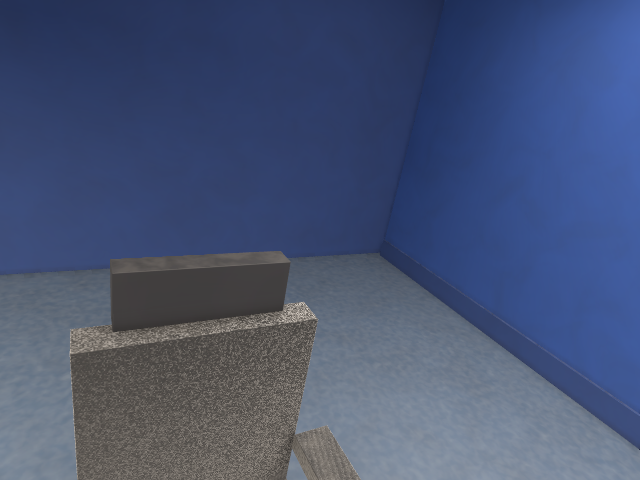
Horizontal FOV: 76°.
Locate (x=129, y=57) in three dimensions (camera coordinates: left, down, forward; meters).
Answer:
(1.237, -1.185, 2.674)

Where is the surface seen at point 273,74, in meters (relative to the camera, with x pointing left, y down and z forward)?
(0.355, -1.264, 3.147)

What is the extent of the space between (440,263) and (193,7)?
108.11 inches

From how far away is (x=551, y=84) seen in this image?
107.79 inches

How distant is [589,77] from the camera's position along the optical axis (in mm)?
2532

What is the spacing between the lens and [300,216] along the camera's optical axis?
148.90 inches

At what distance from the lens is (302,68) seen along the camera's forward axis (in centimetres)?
323.3

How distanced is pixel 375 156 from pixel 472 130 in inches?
36.27

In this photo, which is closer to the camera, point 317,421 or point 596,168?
point 317,421

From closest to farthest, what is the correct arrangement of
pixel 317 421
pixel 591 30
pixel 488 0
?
pixel 317 421 < pixel 591 30 < pixel 488 0

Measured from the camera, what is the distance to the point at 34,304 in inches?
102.54

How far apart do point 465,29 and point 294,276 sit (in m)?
2.471

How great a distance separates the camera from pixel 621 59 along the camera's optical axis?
2379mm

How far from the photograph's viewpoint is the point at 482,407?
2.443 meters

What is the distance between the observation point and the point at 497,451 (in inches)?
84.61

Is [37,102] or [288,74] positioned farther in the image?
[288,74]

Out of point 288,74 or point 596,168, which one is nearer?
point 596,168

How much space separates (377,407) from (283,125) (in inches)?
87.78

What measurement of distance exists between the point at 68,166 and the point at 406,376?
8.573 ft

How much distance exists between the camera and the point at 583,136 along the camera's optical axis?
8.441 ft

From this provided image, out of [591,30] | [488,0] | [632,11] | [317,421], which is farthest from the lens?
[488,0]

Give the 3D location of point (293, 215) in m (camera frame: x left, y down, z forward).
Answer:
(0.241, -0.223, 3.743)

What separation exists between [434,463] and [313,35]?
2.967 m
